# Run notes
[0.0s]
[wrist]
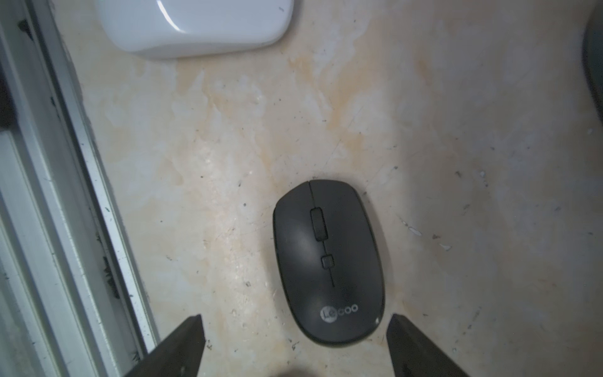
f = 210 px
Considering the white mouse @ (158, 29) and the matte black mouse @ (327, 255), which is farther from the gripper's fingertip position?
white mouse
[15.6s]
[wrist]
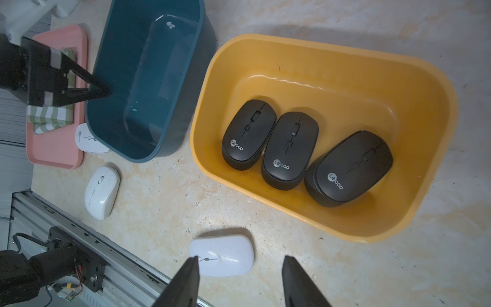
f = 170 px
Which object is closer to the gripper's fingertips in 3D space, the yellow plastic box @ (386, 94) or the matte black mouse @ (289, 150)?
matte black mouse
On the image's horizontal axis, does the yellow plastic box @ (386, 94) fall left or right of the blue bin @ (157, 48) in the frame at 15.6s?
right
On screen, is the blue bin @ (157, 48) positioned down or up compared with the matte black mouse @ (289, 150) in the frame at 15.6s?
up
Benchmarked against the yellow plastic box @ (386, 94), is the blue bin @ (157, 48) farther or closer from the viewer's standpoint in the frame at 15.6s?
farther
